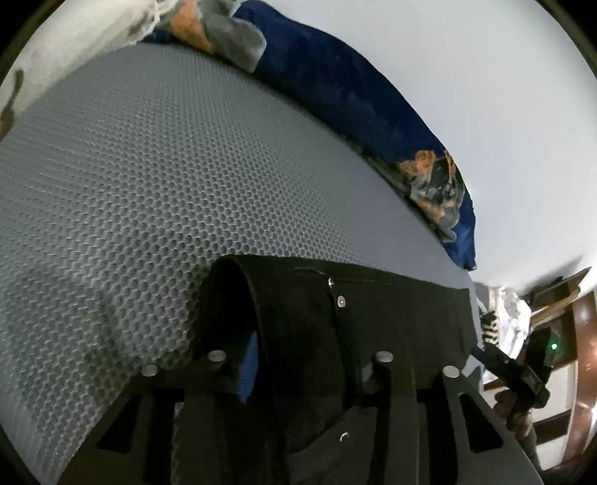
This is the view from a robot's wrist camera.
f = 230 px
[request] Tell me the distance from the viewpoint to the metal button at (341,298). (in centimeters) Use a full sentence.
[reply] From the lens, the metal button at (341,298) is about 15.7 cm away.
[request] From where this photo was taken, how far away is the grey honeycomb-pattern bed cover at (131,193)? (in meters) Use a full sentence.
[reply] Relative to the camera, the grey honeycomb-pattern bed cover at (131,193) sits at a depth of 0.095 m.
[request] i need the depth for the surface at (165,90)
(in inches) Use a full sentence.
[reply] In camera coordinates, the surface at (165,90) has a depth of 5.0 in.
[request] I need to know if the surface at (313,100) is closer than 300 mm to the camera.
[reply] Yes
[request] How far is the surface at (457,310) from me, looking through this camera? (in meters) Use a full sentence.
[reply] Measured from the camera, the surface at (457,310) is 0.413 m away.
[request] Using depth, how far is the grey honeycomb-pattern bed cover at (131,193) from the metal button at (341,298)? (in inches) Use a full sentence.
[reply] In the real scene, the grey honeycomb-pattern bed cover at (131,193) and the metal button at (341,298) are separated by 5.8 in, point to point.
